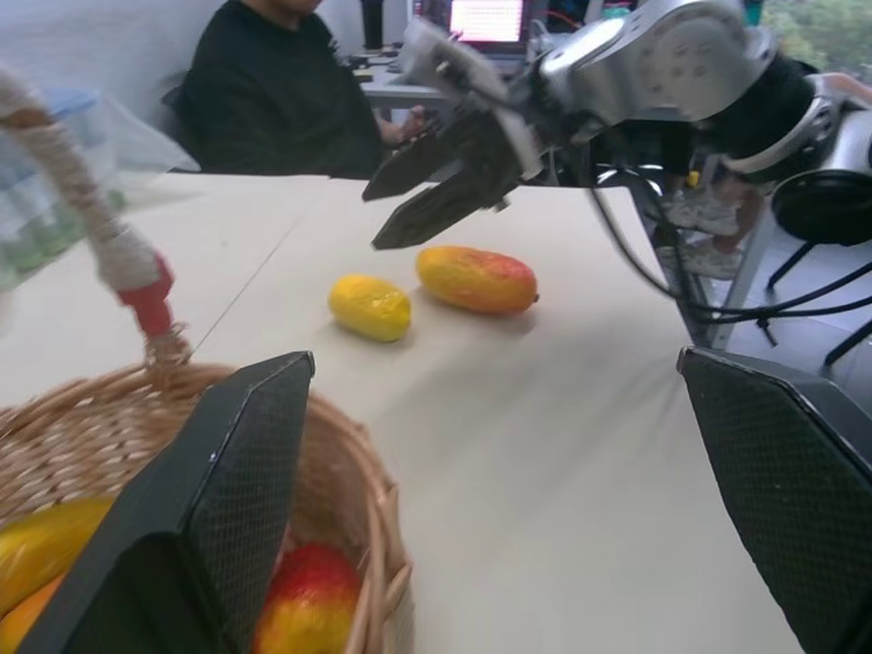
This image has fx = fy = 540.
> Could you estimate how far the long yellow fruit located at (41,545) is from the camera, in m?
0.23m or so.
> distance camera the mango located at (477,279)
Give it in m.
Roughly 0.45m.
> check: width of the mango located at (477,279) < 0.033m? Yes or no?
No.
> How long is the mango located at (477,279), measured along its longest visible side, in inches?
I make the mango located at (477,279) about 4in.
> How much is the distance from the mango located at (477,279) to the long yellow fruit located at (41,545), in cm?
Best guess: 33cm.
